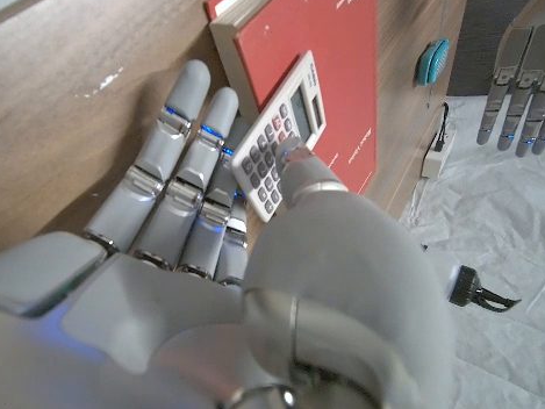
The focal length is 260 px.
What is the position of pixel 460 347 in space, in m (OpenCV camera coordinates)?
(0.387, 0.281, 0.613)

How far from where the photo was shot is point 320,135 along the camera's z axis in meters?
0.20

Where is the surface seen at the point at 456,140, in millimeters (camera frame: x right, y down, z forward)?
(584, -193, 960)

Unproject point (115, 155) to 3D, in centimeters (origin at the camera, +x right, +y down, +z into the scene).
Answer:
(-8.0, -2.3, 12.0)

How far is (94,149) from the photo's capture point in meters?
0.11

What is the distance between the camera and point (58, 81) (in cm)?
9.4

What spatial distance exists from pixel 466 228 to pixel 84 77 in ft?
2.94

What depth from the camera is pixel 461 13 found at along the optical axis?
695 mm

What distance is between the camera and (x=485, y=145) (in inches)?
36.20

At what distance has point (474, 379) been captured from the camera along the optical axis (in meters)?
0.58

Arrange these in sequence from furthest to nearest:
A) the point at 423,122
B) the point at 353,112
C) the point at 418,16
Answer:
the point at 423,122 → the point at 418,16 → the point at 353,112

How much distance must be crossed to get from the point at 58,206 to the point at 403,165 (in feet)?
2.28

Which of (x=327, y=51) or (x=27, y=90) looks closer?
(x=27, y=90)

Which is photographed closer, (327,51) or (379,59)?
(327,51)

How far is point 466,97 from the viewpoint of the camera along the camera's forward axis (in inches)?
41.43

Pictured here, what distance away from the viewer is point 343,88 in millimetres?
223

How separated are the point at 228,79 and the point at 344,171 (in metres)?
0.15

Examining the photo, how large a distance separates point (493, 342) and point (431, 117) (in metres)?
0.50

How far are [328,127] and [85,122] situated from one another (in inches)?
6.77

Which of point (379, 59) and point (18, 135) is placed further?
point (379, 59)

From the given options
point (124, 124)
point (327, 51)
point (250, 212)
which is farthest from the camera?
point (250, 212)

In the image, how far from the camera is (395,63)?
42.3cm

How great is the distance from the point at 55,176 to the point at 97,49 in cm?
5.5
